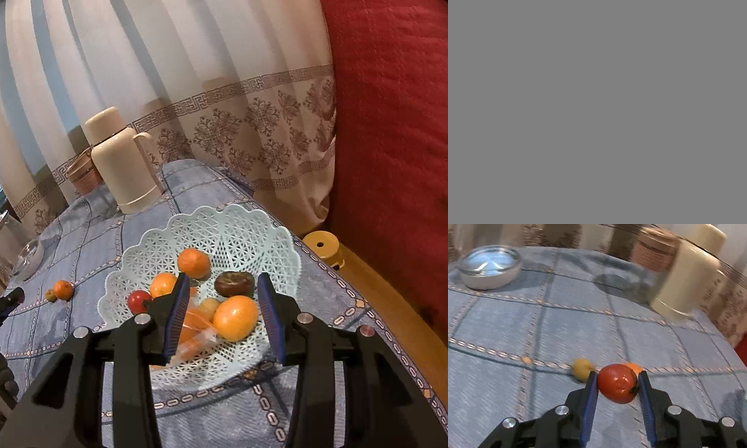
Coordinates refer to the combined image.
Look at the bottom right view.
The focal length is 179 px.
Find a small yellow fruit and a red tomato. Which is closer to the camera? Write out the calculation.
Small yellow fruit: at (581, 368), depth: about 19.7 cm
Red tomato: at (617, 383), depth: about 11.3 cm
Comparison: 11.3 < 19.7
Closer: red tomato
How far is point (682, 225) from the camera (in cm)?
46.8
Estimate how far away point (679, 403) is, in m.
0.223
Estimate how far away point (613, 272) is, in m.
0.463
